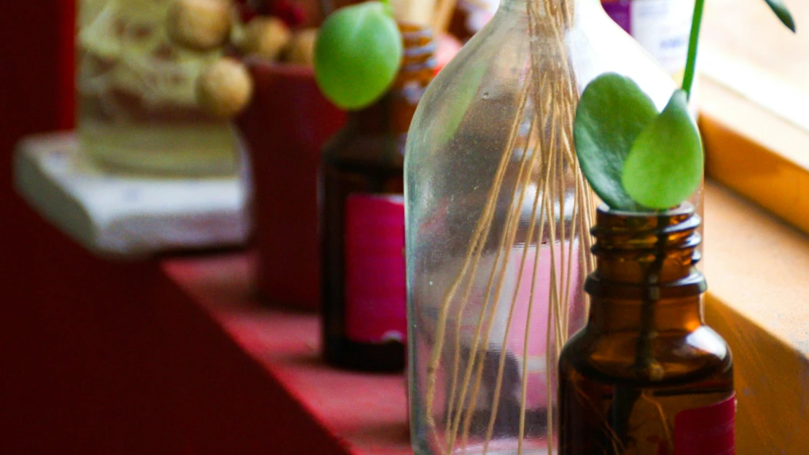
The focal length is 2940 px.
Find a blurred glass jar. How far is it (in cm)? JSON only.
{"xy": [505, 240], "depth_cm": 61.1}
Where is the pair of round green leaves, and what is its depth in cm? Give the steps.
Position in the image: (636, 145)
Edge pixels: (586, 88), (685, 197)
Size in pixels = √((685 - 586)² + (197 - 88)²) = 147 px
Real size ≈ 2.8 cm
Depth = focal length × real size / size in pixels = 2940 × 2.8 / 147 = 56.0 cm
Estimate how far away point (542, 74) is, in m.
0.607
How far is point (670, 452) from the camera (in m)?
0.554
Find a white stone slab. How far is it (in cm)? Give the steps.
Position in the image: (129, 203)
Edge pixels: (12, 176), (248, 228)
Size in pixels = √((248 - 12)² + (228 - 176)²) = 242 px
Real size ≈ 7.0 cm
Depth = focal length × real size / size in pixels = 2940 × 7.0 / 242 = 85.0 cm
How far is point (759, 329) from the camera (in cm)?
62.1
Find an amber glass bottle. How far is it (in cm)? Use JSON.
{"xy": [645, 425], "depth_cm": 55.4}
